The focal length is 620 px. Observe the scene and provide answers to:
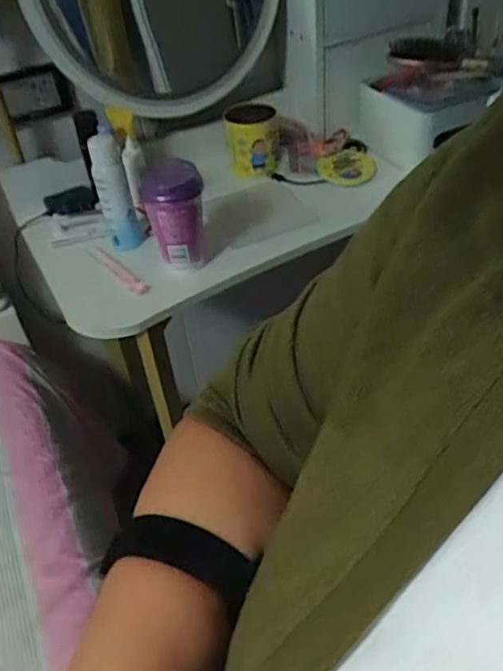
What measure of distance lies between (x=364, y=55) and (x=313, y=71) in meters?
0.094

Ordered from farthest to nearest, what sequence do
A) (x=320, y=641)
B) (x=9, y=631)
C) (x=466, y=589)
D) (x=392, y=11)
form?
1. (x=392, y=11)
2. (x=9, y=631)
3. (x=320, y=641)
4. (x=466, y=589)

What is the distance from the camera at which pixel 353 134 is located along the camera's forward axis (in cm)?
112.9

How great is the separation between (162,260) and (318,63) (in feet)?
1.652

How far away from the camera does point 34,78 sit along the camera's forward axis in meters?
0.937

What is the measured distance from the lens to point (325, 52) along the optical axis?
108.9cm

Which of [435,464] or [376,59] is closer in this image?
[435,464]

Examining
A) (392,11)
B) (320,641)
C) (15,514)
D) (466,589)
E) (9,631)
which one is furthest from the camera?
(392,11)

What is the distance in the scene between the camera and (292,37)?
1.138m

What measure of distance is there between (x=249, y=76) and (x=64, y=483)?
0.750 meters

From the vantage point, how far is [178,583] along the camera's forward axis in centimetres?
27.4

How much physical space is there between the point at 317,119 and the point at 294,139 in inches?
2.35

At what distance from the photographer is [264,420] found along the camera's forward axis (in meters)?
0.305

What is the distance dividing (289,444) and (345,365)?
0.077m

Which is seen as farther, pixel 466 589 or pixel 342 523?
pixel 342 523

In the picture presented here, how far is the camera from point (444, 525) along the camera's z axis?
0.183 metres

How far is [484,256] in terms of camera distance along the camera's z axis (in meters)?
0.187

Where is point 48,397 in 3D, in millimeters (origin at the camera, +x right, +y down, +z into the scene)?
(-342, 105, 1059)

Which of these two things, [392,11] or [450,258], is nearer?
[450,258]

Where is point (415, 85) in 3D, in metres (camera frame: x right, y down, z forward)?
(0.272, -0.412, 1.036)

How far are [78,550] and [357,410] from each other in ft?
2.269

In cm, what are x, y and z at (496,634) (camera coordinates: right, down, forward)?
(6.9, 8.4, 17.1)

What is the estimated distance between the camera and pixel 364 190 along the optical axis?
101.8 centimetres
